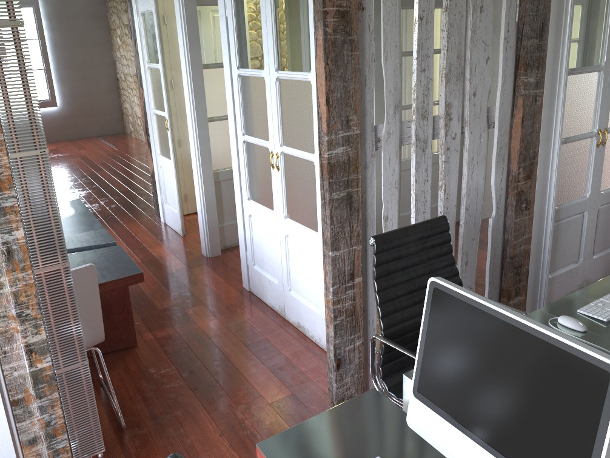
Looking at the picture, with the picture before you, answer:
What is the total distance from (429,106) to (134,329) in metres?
2.20

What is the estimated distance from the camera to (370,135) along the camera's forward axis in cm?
240

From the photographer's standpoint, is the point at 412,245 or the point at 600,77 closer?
the point at 412,245

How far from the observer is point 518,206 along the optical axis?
3077 mm

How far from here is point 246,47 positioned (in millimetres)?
3262

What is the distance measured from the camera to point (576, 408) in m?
1.05

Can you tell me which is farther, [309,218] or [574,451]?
[309,218]

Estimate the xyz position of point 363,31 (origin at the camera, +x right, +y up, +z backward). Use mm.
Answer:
(248, 837, -2231)

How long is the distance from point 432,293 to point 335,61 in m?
1.18

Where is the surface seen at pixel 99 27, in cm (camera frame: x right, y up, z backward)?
(-408, 400, -1046)

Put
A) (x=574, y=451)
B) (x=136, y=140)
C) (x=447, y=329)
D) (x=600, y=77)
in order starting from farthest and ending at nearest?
1. (x=136, y=140)
2. (x=600, y=77)
3. (x=447, y=329)
4. (x=574, y=451)

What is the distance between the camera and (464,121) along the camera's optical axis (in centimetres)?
273

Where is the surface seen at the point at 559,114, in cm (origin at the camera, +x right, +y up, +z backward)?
(145, 65, -303)

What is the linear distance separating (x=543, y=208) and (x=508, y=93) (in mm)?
790

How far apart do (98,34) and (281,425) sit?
10007 mm

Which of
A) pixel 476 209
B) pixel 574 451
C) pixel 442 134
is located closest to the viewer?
pixel 574 451

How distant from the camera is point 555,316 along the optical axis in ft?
6.80

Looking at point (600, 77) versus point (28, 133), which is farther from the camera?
point (600, 77)

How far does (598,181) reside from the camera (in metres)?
3.56

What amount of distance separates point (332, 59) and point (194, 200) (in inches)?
154

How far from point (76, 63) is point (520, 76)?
385 inches

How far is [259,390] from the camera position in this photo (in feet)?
9.60

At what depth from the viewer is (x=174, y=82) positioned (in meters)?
5.33
